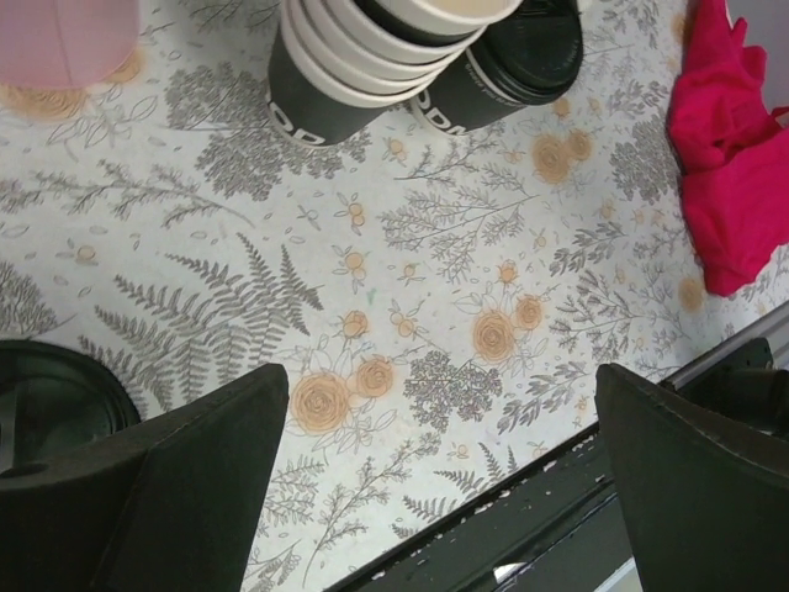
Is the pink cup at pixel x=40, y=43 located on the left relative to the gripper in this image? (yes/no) Yes
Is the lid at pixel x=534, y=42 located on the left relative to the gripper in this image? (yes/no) No
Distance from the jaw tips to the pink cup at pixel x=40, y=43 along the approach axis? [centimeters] 19.4 centimeters
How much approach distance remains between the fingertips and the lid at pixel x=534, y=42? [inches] 9.6 inches
